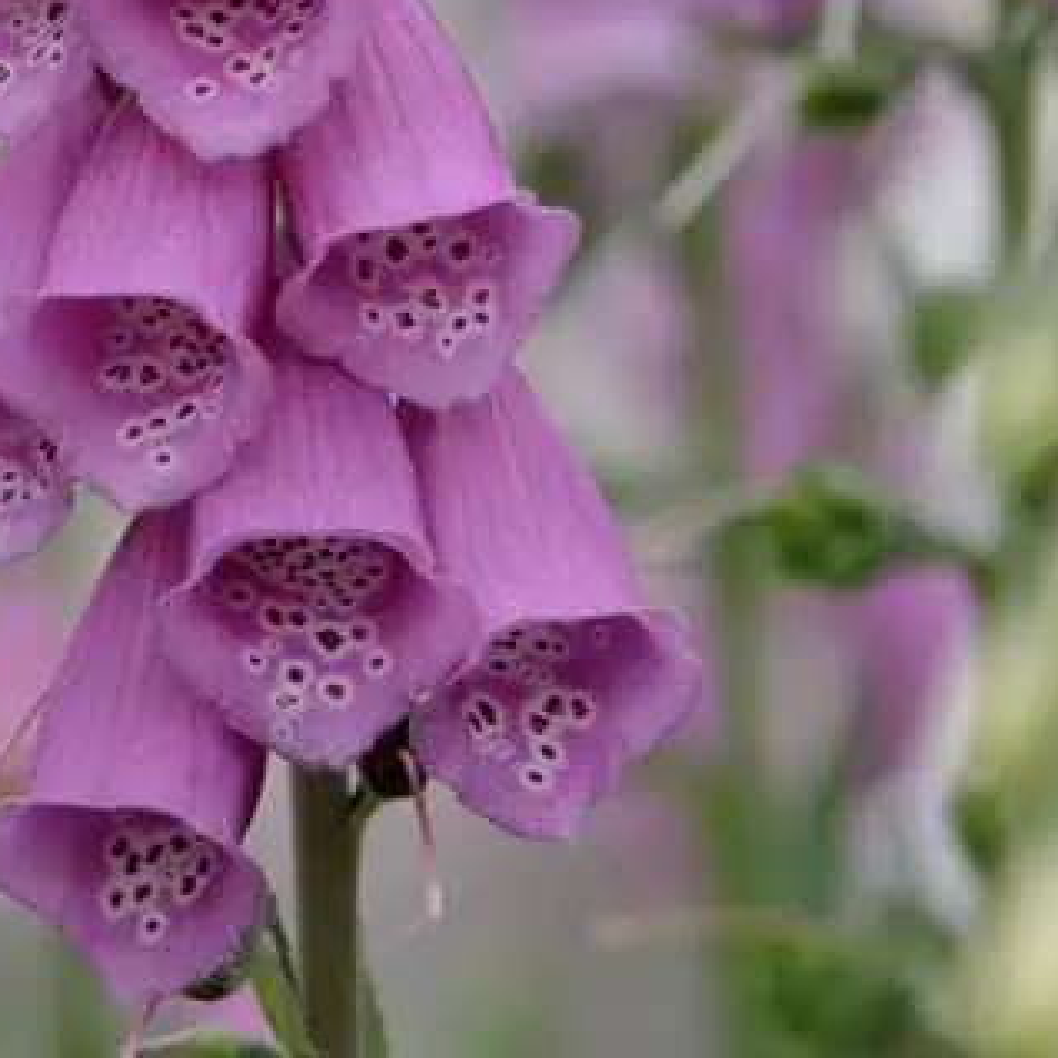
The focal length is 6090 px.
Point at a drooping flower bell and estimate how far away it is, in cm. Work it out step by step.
Position in the image: (134, 796)
Opposite edges: (128, 527), (141, 1003)
Size in the image = √((141 − 128)² + (1003 − 527)²) = 476 px
True size ≈ 3.9 cm
Distance = focal length × true size ÷ size in the image = 6090 × 3.9 ÷ 476 = 49.9 cm
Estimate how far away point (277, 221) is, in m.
0.517
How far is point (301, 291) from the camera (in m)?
0.501
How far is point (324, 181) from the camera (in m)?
0.502
